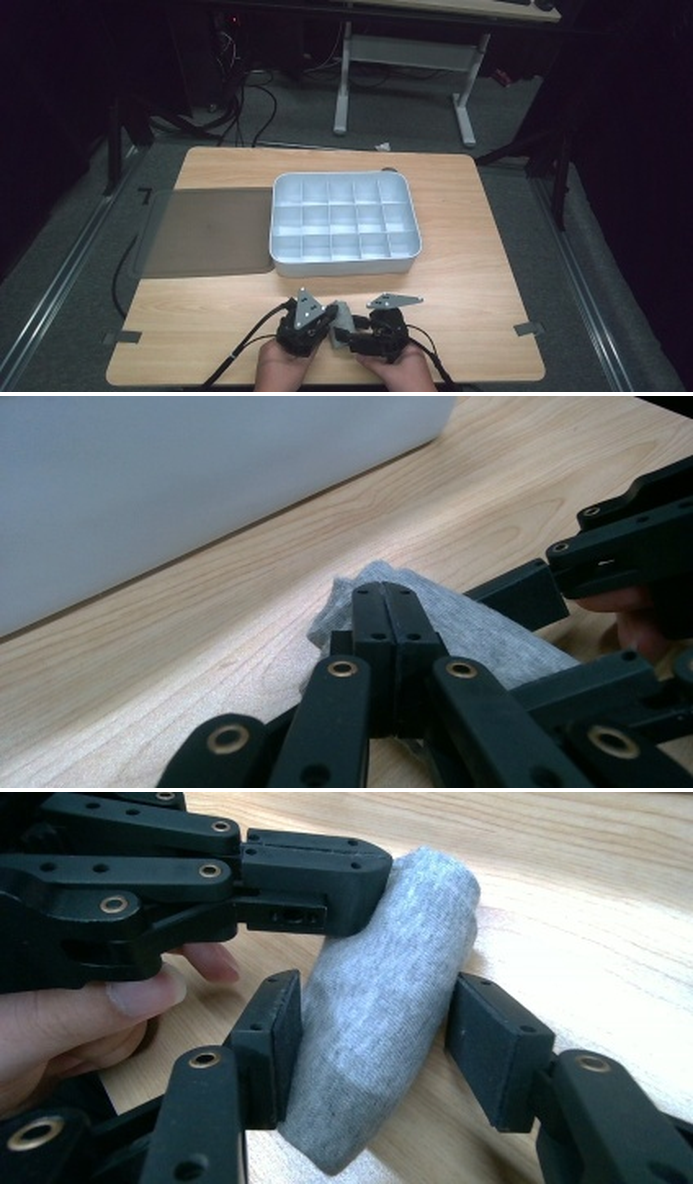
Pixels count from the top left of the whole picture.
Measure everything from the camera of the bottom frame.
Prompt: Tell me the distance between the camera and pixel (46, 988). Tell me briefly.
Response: 8.6 centimeters, roughly.

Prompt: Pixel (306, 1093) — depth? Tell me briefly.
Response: About 7.8 centimeters.

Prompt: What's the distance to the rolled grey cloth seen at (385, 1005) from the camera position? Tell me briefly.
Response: Around 7.8 centimeters.

